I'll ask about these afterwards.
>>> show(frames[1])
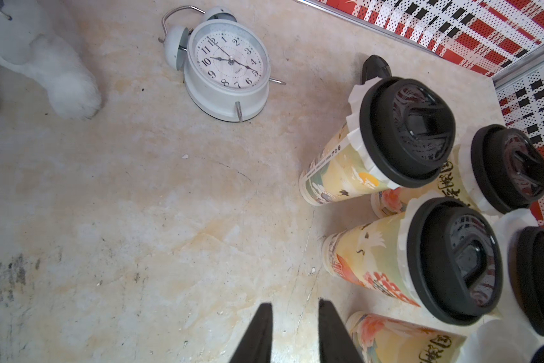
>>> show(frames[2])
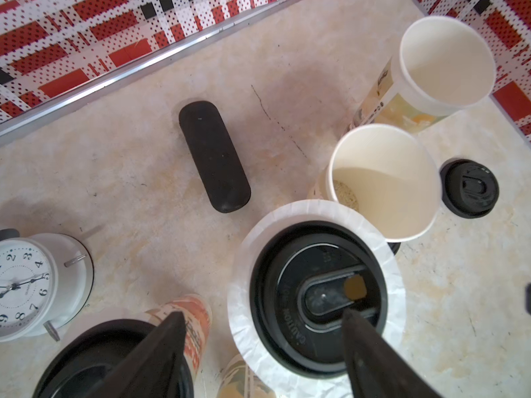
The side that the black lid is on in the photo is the right.
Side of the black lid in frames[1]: right.
